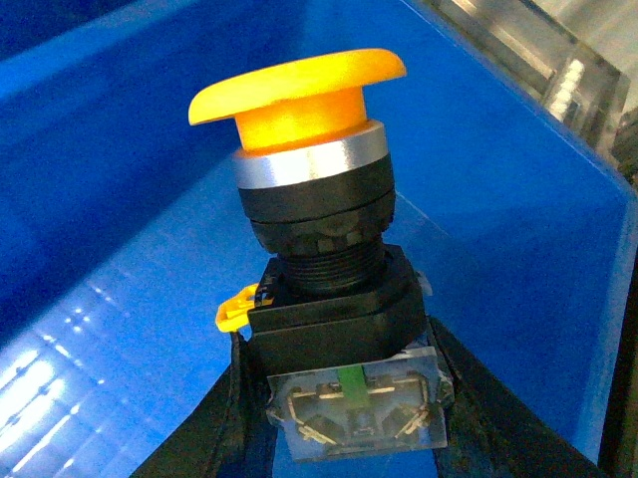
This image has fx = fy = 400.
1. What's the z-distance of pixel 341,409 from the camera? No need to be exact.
8 centimetres
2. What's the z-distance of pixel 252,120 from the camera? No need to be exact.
7 centimetres
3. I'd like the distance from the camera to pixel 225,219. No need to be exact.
36 centimetres
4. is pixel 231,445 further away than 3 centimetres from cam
Yes
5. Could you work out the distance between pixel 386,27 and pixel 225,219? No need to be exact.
21 centimetres
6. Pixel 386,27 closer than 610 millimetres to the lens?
Yes
